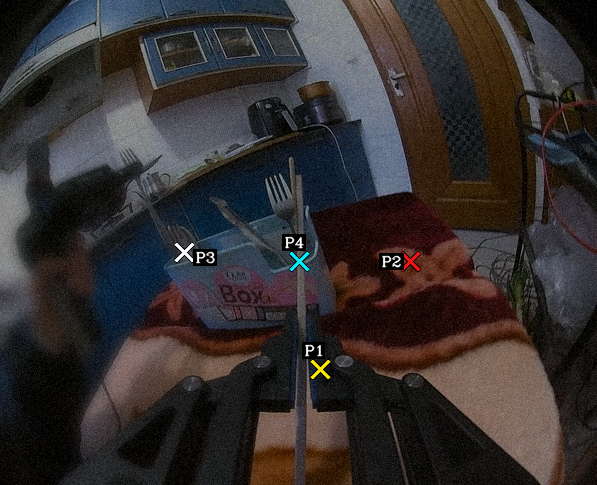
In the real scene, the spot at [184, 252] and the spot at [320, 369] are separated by 0.273 meters, point to point.
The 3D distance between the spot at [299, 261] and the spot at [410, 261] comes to 0.182 meters.
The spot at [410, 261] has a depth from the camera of 0.265 meters.
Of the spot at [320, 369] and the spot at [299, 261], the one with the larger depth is the spot at [299, 261].
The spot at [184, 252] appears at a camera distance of 0.285 meters.
